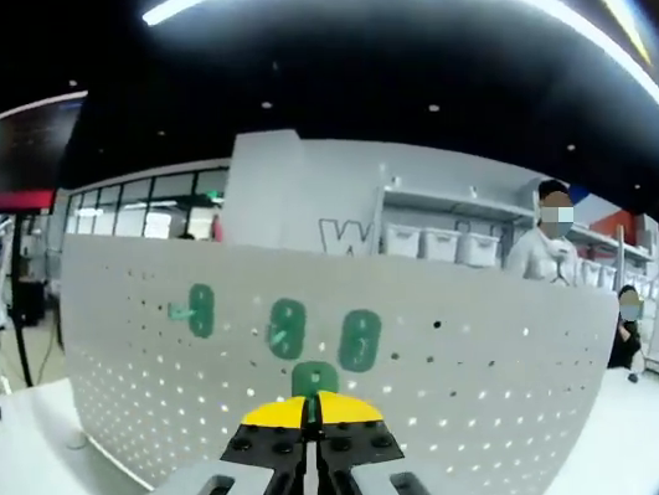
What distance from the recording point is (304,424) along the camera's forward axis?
0.08m

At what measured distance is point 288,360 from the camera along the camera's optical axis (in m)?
0.18

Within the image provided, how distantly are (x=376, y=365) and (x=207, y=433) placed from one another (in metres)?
0.17

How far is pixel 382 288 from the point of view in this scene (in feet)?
0.57

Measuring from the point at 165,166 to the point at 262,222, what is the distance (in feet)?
8.98

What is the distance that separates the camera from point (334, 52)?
172.7 cm

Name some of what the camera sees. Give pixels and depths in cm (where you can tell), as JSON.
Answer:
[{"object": "white table", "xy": [21, 473]}, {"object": "white perforated mounting plate", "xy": [442, 375], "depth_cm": 16.0}, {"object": "green hook", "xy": [314, 379], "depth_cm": 12.1}]

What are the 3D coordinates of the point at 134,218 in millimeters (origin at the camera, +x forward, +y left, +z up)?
(3934, 3613, 633)

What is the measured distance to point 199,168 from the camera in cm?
369.8

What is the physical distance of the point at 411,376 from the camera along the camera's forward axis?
0.537 ft

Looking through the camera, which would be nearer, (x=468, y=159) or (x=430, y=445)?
(x=430, y=445)

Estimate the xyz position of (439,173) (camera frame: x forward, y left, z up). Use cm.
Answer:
(264.3, -121.4, 83.4)

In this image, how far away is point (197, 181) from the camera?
3.78m

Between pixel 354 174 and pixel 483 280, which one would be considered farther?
pixel 354 174

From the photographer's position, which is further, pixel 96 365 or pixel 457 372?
pixel 96 365

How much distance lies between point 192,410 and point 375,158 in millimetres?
2929

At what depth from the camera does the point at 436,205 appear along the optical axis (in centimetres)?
227.0

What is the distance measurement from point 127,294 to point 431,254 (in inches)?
81.02
